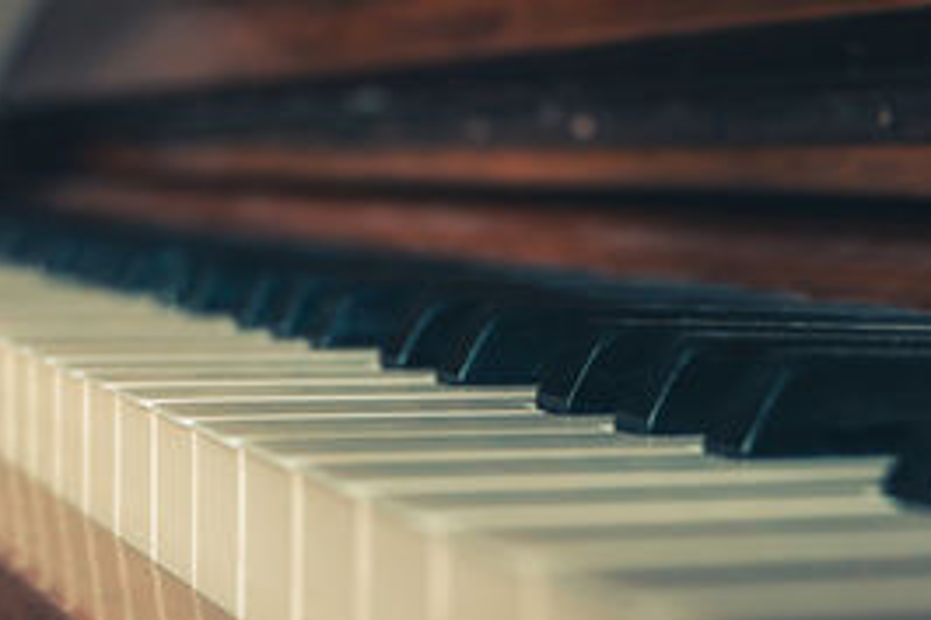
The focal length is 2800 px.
Question: Give the depth of the black key located at 575,327 relative to the camera.
Answer: 45.7 centimeters

Question: The black key located at 575,327, length end to end?
Answer: 8.5 centimeters

